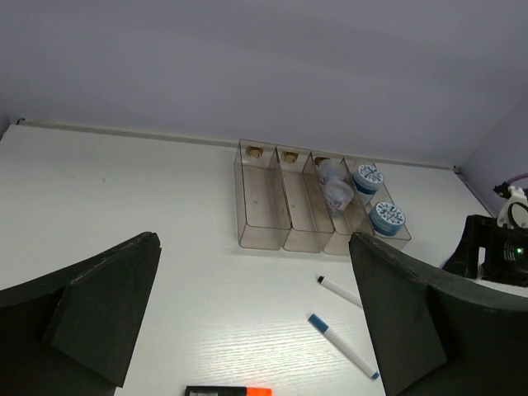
> In this image, which is closer: the round blue-white roll near (388,218) or the white pen near (314,319)?
The white pen.
> Not the length, the width: how wide is the round blue-white roll near (388,218)?
About 6.2 cm.
> What's the spatial distance between the round blue-white roll near (388,218) and the white pen near (314,319)?
About 23.7 cm.
